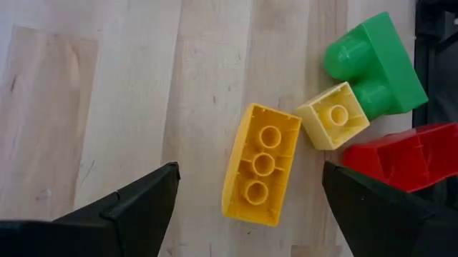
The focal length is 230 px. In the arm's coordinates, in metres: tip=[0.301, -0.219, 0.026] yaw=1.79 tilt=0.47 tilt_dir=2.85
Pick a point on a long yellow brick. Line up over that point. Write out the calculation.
Long yellow brick: at (261, 164)
Spot straight below the gripper: (246, 169)
Offset right in the image ≈ 0.007 m
Offset up in the image ≈ 0.001 m
Image right, in the arm's axes = (cos(yaw), sin(yaw)) = (cos(1.79), sin(1.79)) = (-0.217, 0.976)
Image up, in the arm's axes = (-sin(yaw), cos(yaw)) = (-0.976, -0.217)
Move = offset right × image right + offset up × image up = 0.007 × (-0.217, 0.976) + 0.001 × (-0.976, -0.217) = (-0.002, 0.007) m
Target = tip + move = (0.301, -0.219) + (-0.002, 0.007) = (0.299, -0.212) m
Length of the move = √((-0.002)² + 0.007²) = 0.007 m
Lined up already (within 0.02 m)? 0.007 < 0.02, so yes
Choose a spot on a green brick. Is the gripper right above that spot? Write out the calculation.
Green brick: at (378, 61)
Spot straight below the gripper: (246, 169)
Offset right in the image ≈ 0.080 m
Offset up in the image ≈ 0.061 m
Image right, in the arm's axes = (cos(yaw), sin(yaw)) = (cos(1.79), sin(1.79)) = (-0.217, 0.976)
Image up, in the arm's axes = (-sin(yaw), cos(yaw)) = (-0.976, -0.217)
Move = offset right × image right + offset up × image up = 0.080 × (-0.217, 0.976) + 0.061 × (-0.976, -0.217) = (-0.077, 0.065) m
Target = tip + move = (0.301, -0.219) + (-0.077, 0.065) = (0.224, -0.154) m
Length of the move = √((-0.077)² + 0.065²) = 0.101 m
Lined up (within 0.02 m)? 0.101 ≥ 0.02, so no
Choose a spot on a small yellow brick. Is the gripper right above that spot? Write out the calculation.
Small yellow brick: at (334, 115)
Spot straight below the gripper: (246, 169)
Offset right in the image ≈ 0.055 m
Offset up in the image ≈ 0.029 m
Image right, in the arm's axes = (cos(yaw), sin(yaw)) = (cos(1.79), sin(1.79)) = (-0.217, 0.976)
Image up, in the arm's axes = (-sin(yaw), cos(yaw)) = (-0.976, -0.217)
Move = offset right × image right + offset up × image up = 0.055 × (-0.217, 0.976) + 0.029 × (-0.976, -0.217) = (-0.040, 0.047) m
Target = tip + move = (0.301, -0.219) + (-0.040, 0.047) = (0.261, -0.172) m
Length of the move = √((-0.040)² + 0.047²) = 0.062 m
Lined up (within 0.02 m)? 0.062 ≥ 0.02, so no
